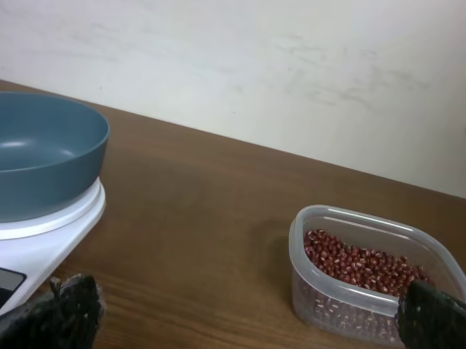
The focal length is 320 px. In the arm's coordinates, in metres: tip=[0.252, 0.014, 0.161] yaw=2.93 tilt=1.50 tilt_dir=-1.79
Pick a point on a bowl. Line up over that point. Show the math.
Bowl: at (22, 152)
Spot straight below the gripper: below the picture
Offset right in the picture ≈ -0.238 m
Offset up in the picture ≈ 0.250 m
Picture right, in the arm's axes = (cos(yaw), sin(yaw)) = (cos(2.93), sin(2.93)) = (-0.978, 0.210)
Picture up, in the arm's axes = (-sin(yaw), cos(yaw)) = (-0.210, -0.978)
Move = offset right × picture right + offset up × picture up = -0.238 × (-0.978, 0.210) + 0.250 × (-0.210, -0.978) = (0.180, -0.294) m
Target = tip + move = (0.252, 0.014) + (0.180, -0.294) = (0.432, -0.280) m
Length of the move = √(0.180² + (-0.294)²) = 0.345 m
Lined up to begin with (within 0.02 m)? 0.345 ≥ 0.02, so no
